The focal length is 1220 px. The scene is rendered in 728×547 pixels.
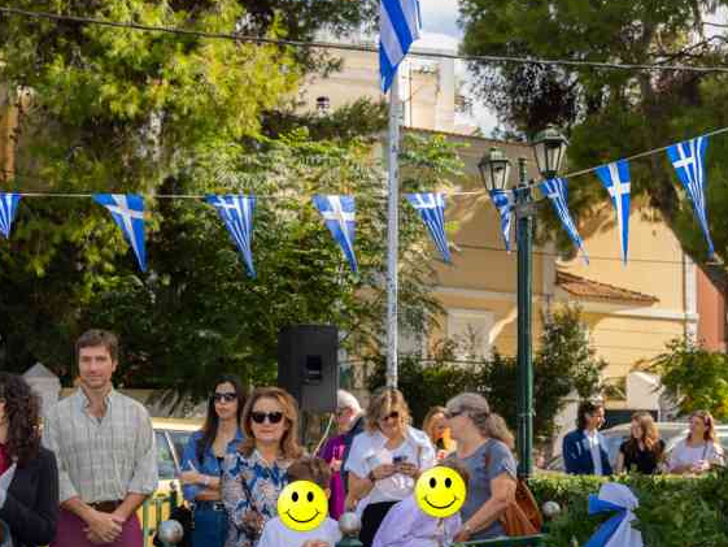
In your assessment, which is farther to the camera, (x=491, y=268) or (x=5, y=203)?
(x=491, y=268)

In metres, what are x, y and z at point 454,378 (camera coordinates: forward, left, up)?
(24.71, -1.81, -2.12)

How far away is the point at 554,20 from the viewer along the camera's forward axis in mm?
24189

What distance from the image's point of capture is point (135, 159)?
61.4 feet

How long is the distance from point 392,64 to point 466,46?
14.0 meters

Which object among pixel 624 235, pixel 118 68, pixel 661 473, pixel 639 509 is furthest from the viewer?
pixel 118 68

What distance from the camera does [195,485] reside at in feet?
23.8

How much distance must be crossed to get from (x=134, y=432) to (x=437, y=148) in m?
17.4

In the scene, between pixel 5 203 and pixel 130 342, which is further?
pixel 130 342

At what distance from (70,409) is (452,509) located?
2.25m

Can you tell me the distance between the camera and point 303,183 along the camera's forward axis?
20973 mm

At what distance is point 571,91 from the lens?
27499 millimetres

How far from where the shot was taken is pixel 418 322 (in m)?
23.1

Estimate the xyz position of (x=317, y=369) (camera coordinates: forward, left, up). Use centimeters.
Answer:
(1323, 51, -104)

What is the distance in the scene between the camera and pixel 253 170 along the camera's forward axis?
20.5 metres

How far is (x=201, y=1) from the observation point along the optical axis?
2044 centimetres

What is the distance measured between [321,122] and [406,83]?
599 cm

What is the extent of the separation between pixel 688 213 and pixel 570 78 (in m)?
5.04

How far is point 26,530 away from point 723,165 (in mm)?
18208

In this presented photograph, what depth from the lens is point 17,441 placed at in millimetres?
5147

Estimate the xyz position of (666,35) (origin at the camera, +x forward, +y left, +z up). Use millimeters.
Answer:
(24890, -5887, 4624)

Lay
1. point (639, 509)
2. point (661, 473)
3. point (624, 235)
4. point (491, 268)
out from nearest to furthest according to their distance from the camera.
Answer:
point (639, 509), point (661, 473), point (624, 235), point (491, 268)

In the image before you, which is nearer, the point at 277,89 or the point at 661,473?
the point at 661,473
